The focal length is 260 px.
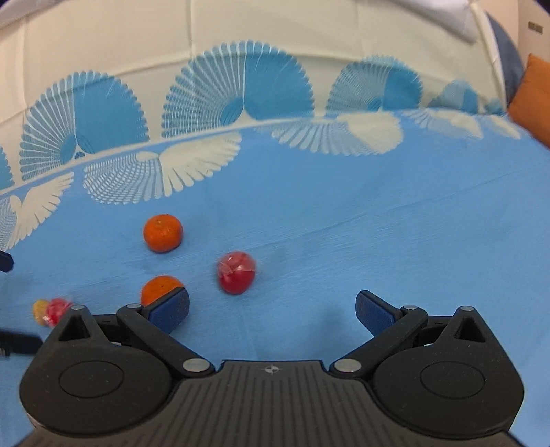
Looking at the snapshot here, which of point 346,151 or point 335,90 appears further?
point 335,90

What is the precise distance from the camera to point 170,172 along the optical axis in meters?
0.322

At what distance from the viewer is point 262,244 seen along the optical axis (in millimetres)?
223

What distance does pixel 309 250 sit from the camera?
21.5 cm

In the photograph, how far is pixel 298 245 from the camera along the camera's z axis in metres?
0.220

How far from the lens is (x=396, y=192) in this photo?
0.270 meters

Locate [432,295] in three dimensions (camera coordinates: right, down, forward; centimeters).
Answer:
(12.7, 5.1, 17.2)

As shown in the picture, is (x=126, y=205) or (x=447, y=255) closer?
(x=447, y=255)

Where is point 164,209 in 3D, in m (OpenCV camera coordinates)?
(-0.120, -0.024, 0.266)

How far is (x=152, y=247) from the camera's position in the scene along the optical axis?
214 mm

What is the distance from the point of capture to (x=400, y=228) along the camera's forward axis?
0.750 feet

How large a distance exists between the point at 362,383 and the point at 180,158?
361 millimetres

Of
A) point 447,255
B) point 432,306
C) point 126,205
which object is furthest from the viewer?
point 126,205

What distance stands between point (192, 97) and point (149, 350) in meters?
0.406

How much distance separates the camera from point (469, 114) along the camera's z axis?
19.37 inches

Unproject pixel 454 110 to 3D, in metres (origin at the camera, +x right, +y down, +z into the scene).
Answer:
(0.480, -0.318, 0.499)

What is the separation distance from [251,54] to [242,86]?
0.060 metres

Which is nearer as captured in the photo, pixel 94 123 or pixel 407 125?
pixel 94 123

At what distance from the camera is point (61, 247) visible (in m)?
0.230

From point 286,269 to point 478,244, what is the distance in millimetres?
204

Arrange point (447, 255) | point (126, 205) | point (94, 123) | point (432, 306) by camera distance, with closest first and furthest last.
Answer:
point (432, 306) < point (447, 255) < point (126, 205) < point (94, 123)

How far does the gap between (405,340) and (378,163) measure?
0.294 m

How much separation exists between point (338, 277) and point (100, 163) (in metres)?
0.404
